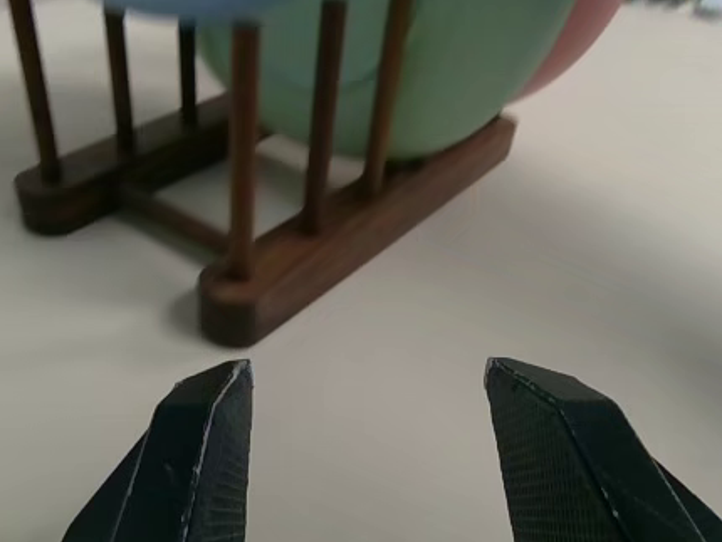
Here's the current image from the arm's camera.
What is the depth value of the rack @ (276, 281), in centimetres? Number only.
21.4
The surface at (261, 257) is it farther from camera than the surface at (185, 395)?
yes
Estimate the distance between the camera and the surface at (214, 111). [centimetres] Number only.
31.7
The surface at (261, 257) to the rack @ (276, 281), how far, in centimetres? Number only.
1.3
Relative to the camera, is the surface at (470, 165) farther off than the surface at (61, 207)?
yes
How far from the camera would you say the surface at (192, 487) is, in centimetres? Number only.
6.5
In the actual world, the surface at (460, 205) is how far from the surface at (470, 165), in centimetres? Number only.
2.2
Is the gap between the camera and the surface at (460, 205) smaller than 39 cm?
yes
